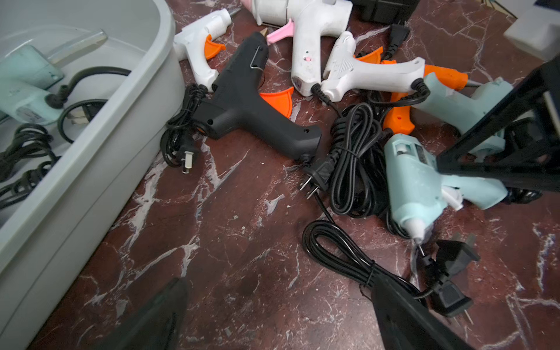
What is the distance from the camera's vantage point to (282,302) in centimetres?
17.9

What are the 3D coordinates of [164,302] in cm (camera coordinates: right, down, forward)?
(-4.6, 4.8, 7.8)

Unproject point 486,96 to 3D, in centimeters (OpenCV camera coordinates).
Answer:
(21.8, -7.6, 20.6)

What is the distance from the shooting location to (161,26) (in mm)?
172

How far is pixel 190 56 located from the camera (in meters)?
0.251

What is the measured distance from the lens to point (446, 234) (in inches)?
7.77

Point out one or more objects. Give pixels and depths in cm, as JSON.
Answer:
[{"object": "black gun", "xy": [242, 103], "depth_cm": 21.3}]

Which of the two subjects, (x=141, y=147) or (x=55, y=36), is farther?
(x=55, y=36)

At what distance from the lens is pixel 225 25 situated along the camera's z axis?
28.9 cm

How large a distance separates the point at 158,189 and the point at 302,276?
0.176 meters

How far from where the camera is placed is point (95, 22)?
0.264 m

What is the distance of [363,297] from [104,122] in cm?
24.9

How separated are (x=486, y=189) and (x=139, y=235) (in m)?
0.342

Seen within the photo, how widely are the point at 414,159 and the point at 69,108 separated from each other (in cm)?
33.8

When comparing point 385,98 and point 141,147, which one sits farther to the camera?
point 385,98

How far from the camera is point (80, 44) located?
0.901 ft

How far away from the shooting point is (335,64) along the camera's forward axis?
245 millimetres
